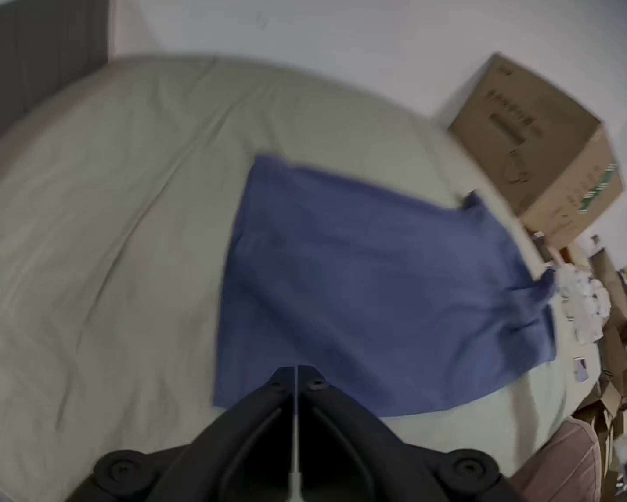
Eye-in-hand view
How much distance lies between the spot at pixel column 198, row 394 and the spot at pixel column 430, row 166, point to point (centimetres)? I'd say 57.7 centimetres.
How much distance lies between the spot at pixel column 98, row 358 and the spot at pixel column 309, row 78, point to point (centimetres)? I'd say 76.4 centimetres.
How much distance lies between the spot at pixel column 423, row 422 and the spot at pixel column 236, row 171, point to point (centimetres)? I'd say 33.0 centimetres.
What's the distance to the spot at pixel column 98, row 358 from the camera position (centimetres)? 12.1 centimetres or so.
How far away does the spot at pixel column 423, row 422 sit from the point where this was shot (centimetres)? I'd say 18.0 centimetres.
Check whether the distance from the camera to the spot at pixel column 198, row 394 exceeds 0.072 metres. yes
